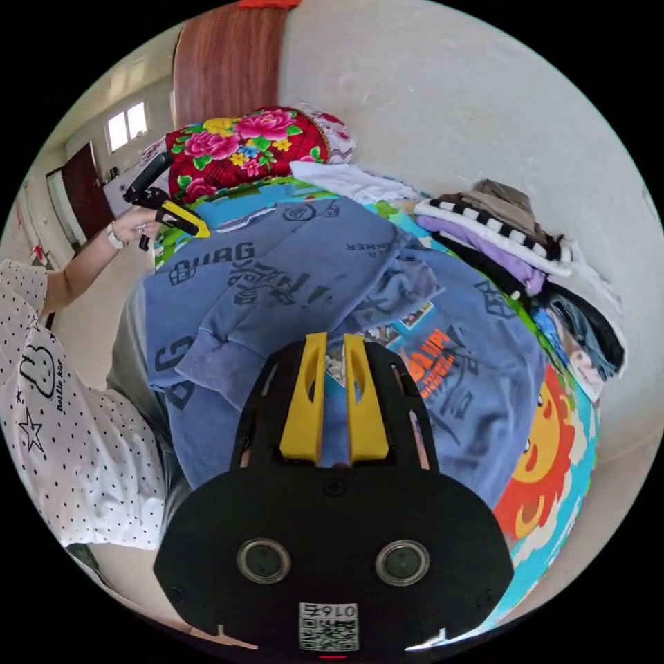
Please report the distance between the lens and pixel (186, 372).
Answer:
~0.200 m
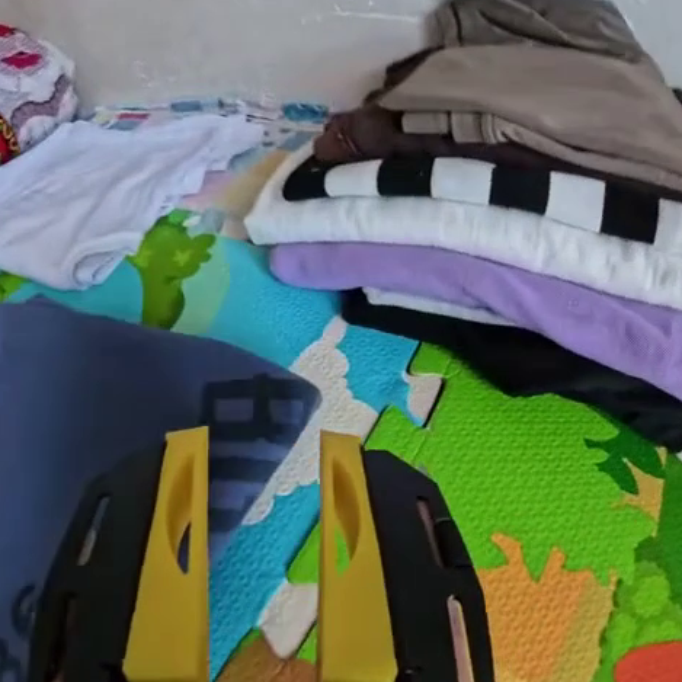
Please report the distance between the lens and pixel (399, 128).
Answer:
~0.244 m
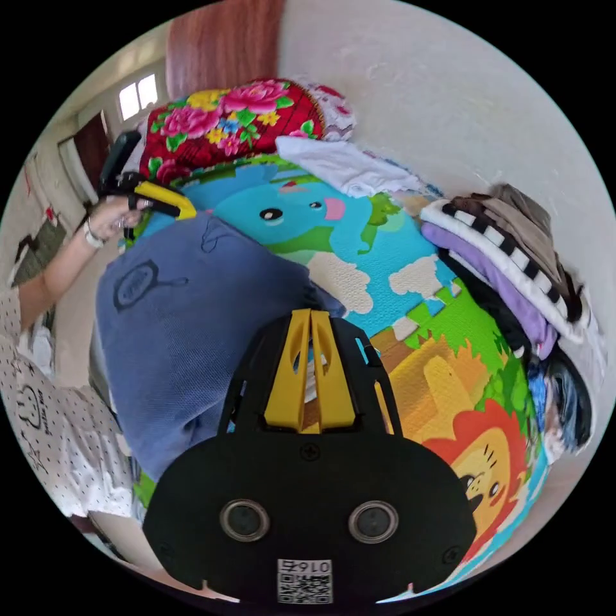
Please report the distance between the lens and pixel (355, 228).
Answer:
~0.304 m
